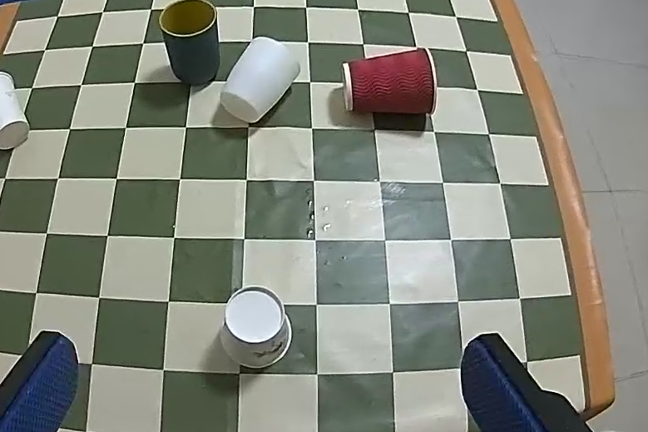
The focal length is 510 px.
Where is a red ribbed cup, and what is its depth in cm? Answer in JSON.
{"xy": [390, 81], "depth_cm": 60.9}
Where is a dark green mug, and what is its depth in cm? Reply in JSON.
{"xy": [190, 41], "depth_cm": 61.5}
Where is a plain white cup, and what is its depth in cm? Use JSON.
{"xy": [259, 78], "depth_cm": 62.0}
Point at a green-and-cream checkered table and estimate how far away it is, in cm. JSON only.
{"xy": [122, 230], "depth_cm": 59.8}
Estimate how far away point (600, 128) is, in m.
1.568
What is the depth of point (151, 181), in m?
0.629
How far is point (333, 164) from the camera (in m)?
0.634
